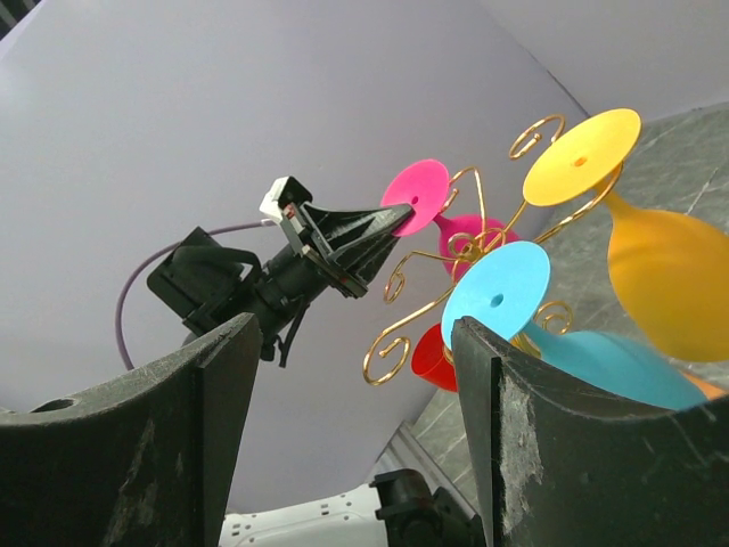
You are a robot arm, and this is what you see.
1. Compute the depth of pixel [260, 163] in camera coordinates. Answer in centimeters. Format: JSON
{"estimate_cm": 73.9}
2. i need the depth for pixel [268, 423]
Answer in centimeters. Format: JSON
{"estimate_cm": 78.6}
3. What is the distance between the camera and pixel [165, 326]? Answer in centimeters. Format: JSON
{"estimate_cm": 72.5}
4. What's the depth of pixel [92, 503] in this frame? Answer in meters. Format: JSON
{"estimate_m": 0.062}
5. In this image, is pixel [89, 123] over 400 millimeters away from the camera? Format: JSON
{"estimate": true}
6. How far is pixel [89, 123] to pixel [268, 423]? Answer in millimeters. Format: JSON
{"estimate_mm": 559}
